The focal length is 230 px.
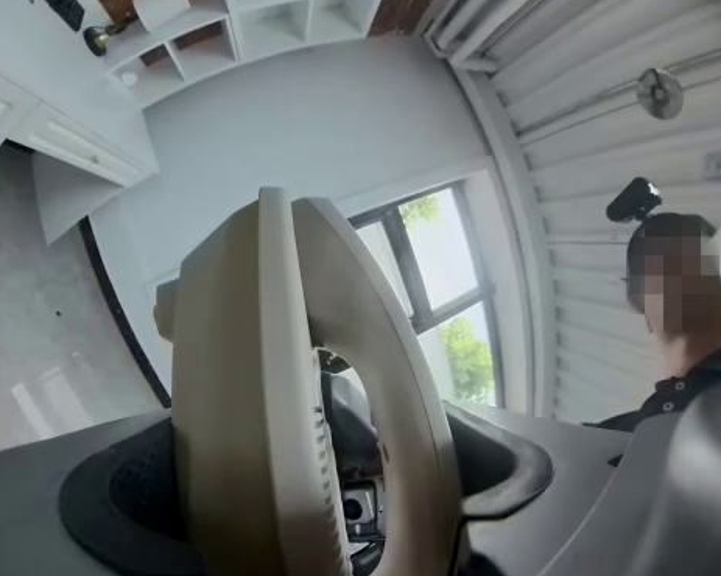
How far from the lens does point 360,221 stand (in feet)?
5.02

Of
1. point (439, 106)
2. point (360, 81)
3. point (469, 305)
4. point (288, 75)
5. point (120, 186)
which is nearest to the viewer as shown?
point (120, 186)

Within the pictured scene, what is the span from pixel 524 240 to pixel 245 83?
2153 mm

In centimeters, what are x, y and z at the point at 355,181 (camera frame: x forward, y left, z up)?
(131.1, 1.3, 61.6)

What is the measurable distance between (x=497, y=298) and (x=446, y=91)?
1.71 metres

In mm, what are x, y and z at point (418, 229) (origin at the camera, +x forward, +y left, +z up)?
(1831, -452, 449)

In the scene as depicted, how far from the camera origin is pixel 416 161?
140.9 centimetres

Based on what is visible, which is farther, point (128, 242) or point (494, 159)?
point (494, 159)

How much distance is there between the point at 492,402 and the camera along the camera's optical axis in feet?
7.99

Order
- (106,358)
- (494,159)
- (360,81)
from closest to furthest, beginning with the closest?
1. (106,358)
2. (360,81)
3. (494,159)

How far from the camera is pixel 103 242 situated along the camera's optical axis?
882mm

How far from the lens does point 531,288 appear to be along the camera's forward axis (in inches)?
69.84

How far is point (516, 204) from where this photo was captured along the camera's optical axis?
1604mm

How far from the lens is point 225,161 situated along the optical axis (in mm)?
1065

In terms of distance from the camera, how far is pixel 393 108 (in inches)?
51.65

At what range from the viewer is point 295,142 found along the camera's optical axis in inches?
46.02

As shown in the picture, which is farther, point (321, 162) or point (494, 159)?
point (494, 159)

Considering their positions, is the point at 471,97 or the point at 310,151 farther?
the point at 471,97

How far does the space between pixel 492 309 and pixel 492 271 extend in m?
0.37

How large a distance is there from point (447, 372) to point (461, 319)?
0.52m

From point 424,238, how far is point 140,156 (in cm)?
184.2

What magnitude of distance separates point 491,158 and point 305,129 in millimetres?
1336

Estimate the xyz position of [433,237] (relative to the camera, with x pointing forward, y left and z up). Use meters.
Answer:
(1.891, -0.590, 0.401)
